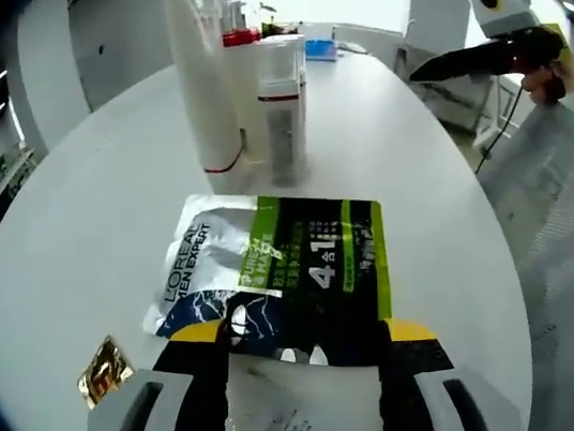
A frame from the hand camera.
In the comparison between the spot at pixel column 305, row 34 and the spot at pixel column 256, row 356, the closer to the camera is the spot at pixel column 256, row 356.
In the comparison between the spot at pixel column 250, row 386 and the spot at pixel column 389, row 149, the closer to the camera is the spot at pixel column 250, row 386.
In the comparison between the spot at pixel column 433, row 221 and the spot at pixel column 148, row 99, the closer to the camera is the spot at pixel column 433, row 221.
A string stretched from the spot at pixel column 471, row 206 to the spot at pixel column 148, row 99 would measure 74.6 centimeters.
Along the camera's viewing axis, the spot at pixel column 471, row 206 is 17.3 centimeters out.
